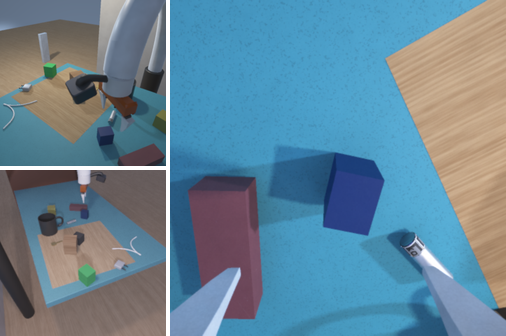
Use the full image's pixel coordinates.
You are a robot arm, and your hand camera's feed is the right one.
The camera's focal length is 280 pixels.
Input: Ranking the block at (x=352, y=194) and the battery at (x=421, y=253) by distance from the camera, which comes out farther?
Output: The battery
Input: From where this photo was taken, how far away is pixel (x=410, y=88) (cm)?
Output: 18.5 cm
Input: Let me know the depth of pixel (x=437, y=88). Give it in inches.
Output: 7.3 in
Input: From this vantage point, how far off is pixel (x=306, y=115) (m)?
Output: 0.189 m
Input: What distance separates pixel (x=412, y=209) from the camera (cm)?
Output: 21.3 cm
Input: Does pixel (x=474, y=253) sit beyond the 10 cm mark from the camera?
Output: Yep
